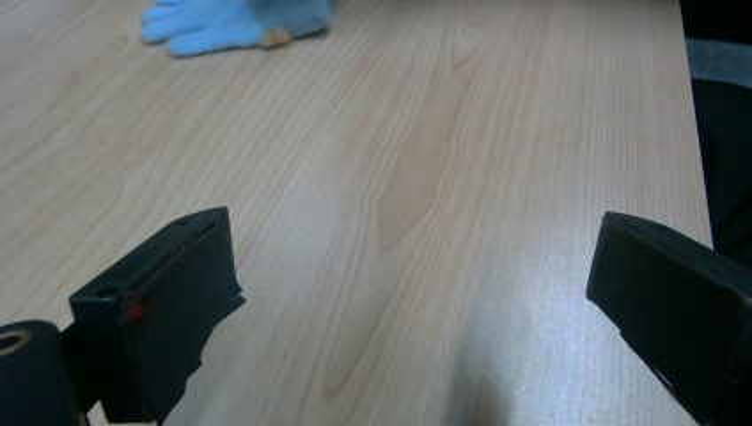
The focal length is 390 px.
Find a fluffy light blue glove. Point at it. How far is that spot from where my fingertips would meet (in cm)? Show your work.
Where the fingertips would meet: pixel (410, 235), depth ~ 11.2 cm
Fluffy light blue glove: pixel (203, 25), depth ~ 24.4 cm
Ahead = object depth - fingertip depth = 24.4 - 11.2 = 13.2 cm
Right of the fingertips ~ -12.0 cm
Down from the fingertips ~ -12.6 cm
Total distance = sqrt(ahead**2 + right**2 + down**2) = sqrt(13.2**2 + (-12.0)**2 + (-12.6)**2) = 21.8 cm
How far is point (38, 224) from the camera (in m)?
0.172
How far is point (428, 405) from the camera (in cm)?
12.4
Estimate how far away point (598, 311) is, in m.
0.139
